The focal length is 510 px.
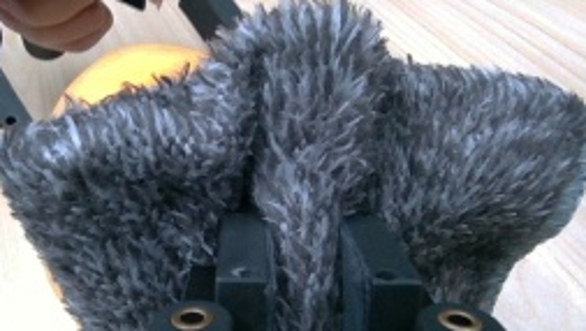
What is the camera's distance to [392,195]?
3.64 inches

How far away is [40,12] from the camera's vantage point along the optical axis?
215 mm

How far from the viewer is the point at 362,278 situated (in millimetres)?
74

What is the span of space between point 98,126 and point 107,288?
0.030 m

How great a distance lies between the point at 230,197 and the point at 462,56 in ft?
0.856

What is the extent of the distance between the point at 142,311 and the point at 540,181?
7.5cm

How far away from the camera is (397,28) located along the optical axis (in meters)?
0.340

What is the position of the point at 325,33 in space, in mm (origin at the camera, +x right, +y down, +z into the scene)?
(5, -21, 83)

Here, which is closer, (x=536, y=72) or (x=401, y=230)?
(x=401, y=230)

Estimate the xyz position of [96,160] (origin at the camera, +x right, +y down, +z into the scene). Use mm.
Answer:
(-32, -1, 80)

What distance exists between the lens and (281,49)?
8.3 centimetres

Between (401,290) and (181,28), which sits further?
(181,28)

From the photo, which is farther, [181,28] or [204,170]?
[181,28]

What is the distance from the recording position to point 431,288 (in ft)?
0.320

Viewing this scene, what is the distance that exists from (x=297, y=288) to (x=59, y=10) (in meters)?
0.193

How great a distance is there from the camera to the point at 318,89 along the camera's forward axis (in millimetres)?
84

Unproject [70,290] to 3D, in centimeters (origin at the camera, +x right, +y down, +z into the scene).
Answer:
(-4.1, 2.3, 8.9)

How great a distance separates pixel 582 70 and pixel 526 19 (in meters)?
0.055

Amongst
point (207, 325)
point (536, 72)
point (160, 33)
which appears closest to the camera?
point (207, 325)

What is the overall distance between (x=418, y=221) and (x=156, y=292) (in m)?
0.049

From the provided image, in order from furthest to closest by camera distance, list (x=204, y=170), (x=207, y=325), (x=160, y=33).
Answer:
1. (x=160, y=33)
2. (x=204, y=170)
3. (x=207, y=325)

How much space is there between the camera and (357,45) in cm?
8.5

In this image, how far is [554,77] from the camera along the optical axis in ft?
0.968
